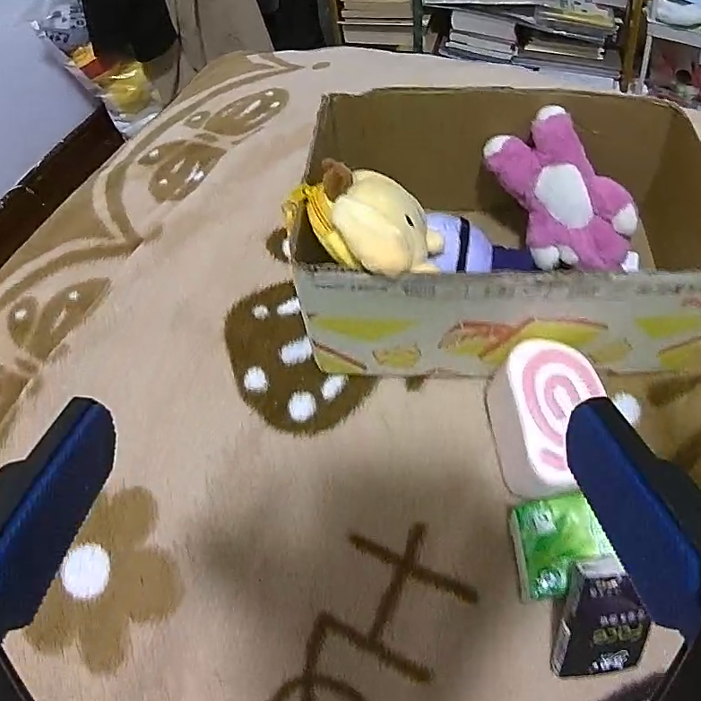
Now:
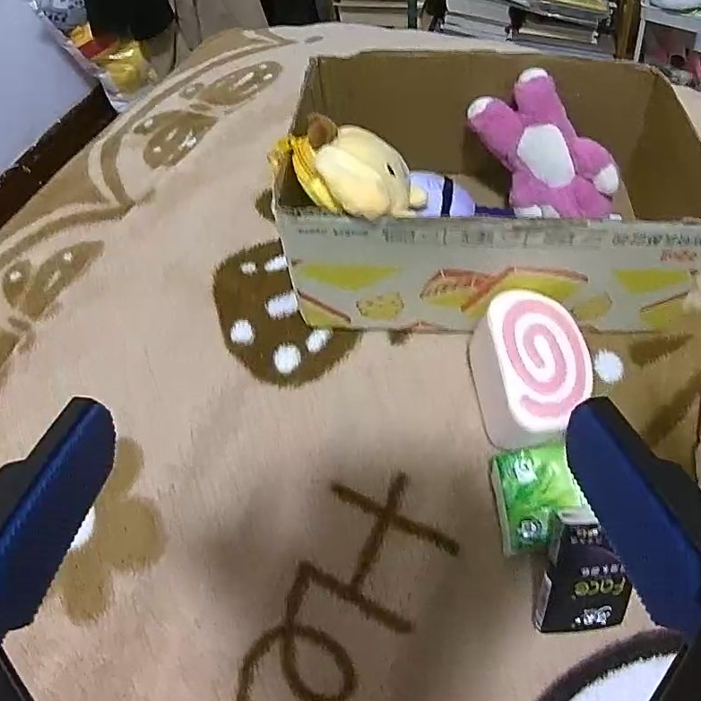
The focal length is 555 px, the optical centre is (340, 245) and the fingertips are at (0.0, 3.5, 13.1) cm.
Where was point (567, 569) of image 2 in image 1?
[586, 619]
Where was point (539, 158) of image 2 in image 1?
[557, 198]
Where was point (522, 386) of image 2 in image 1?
[541, 439]
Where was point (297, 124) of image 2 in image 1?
[311, 170]
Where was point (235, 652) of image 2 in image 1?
[255, 700]
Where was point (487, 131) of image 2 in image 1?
[504, 170]
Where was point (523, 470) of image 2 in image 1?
[543, 520]
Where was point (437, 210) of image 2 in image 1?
[455, 254]
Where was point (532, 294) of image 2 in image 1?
[552, 343]
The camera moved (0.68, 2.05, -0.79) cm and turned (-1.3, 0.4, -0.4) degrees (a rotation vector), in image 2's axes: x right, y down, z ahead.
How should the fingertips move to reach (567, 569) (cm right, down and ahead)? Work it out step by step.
Match in image 1: (586, 619)
Lens distortion: too large to triangulate
Estimated depth: about 20.6 cm
Right of the camera: about 10.4 cm
Down from the camera: about 14.9 cm
From the fingertips = (right, down, depth) - fingertips = (10.4, 14.9, 20.6) - (0.0, 3.5, 13.1) = (10.4, 11.4, 7.5) cm
If I closed now, would that point be between the fingertips? no
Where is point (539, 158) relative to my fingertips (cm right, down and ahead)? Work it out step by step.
Match in image 1: (557, 198)
Lens distortion: too large to triangulate
Estimated depth: about 34.1 cm
Right of the camera: about 12.9 cm
Down from the camera: about -5.7 cm
From the fingertips = (right, down, depth) - fingertips = (12.9, -5.7, 34.1) - (0.0, 3.5, 13.1) = (12.9, -9.2, 21.0) cm
If I closed now, would that point be between the fingertips? no
